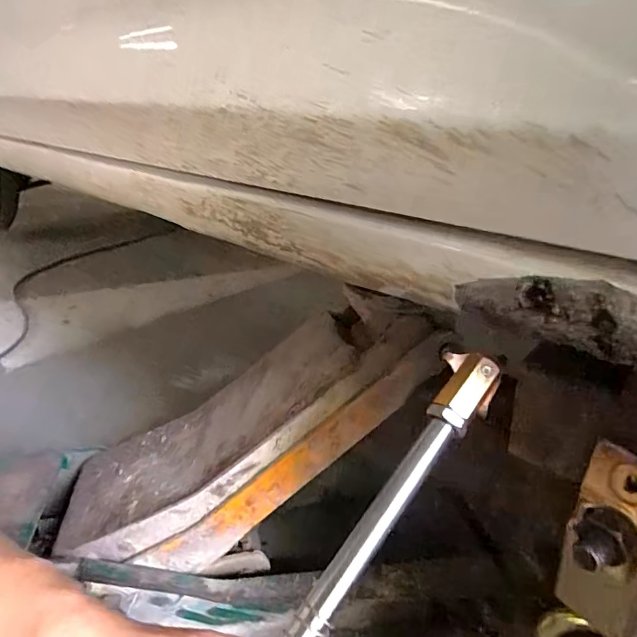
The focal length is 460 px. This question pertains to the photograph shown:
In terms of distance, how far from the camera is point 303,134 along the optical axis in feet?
1.057

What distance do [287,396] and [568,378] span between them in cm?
22.6

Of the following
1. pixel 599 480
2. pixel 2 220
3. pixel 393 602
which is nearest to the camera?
pixel 599 480

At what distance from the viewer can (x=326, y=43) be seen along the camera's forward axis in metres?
0.292

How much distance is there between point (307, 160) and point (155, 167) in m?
0.244

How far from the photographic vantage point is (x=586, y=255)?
225 mm

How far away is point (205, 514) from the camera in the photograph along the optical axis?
415mm

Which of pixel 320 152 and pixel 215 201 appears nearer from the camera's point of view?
pixel 320 152

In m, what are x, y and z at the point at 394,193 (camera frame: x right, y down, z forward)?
(0.048, -0.080, 0.293)

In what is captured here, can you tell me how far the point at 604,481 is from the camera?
0.238 meters

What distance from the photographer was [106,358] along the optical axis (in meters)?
0.939

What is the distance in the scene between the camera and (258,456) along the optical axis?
41.1cm

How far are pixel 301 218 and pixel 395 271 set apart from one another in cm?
9.5

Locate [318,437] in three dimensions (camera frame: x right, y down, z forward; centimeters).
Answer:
(0.0, 10.6, 41.1)

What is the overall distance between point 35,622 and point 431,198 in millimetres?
299

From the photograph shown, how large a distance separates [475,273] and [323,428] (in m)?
0.209

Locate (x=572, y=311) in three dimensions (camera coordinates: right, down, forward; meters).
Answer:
(0.128, -0.004, 0.231)

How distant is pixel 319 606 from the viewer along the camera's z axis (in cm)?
22.3

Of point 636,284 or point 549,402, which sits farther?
point 549,402

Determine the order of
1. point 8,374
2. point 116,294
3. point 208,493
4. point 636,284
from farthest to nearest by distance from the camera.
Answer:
point 116,294 → point 8,374 → point 208,493 → point 636,284

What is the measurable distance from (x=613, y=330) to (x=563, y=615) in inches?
7.82

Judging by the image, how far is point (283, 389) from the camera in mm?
428

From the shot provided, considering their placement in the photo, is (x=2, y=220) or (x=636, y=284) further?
(x=2, y=220)
